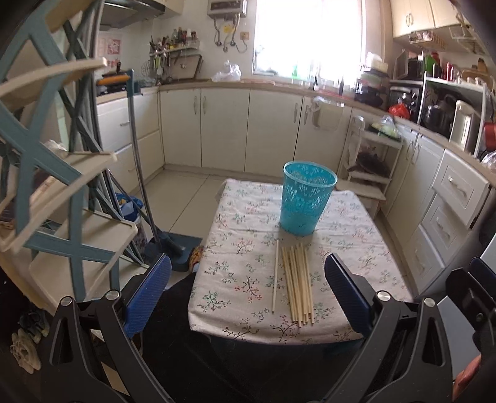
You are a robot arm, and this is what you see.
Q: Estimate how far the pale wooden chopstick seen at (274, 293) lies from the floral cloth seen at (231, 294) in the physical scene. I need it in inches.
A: Estimated: 3.3 in.
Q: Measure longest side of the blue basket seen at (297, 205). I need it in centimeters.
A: around 19.5 cm
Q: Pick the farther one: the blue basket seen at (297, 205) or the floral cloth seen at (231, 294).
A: I'd go with the blue basket.
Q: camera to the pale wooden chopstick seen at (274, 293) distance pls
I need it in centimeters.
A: 33.9 cm.
